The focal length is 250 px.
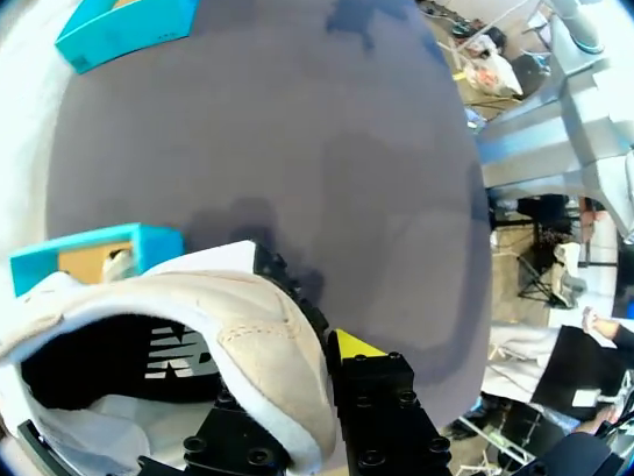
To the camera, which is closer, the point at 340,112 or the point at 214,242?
the point at 214,242

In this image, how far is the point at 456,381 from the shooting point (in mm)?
467

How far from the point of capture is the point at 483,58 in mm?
1442

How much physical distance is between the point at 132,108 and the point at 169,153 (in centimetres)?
14.0

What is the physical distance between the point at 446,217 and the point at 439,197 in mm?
43

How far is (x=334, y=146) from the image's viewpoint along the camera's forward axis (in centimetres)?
39.6

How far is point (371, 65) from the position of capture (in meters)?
0.42

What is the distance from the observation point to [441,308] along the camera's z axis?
447mm

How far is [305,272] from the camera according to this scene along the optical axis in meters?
0.38

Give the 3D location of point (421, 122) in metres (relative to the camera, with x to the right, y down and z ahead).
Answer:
(0.219, -0.241, 0.442)

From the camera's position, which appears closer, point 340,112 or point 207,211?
point 207,211

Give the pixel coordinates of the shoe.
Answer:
(193, 329)

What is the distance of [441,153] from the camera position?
0.45 m

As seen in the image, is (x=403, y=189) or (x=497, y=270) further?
(x=497, y=270)

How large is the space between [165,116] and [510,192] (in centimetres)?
106.9

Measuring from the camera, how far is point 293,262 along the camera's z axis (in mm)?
378

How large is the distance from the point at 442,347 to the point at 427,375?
0.07 metres

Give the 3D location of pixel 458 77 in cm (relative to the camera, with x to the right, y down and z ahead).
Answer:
(120.0, -135.9, 149.5)
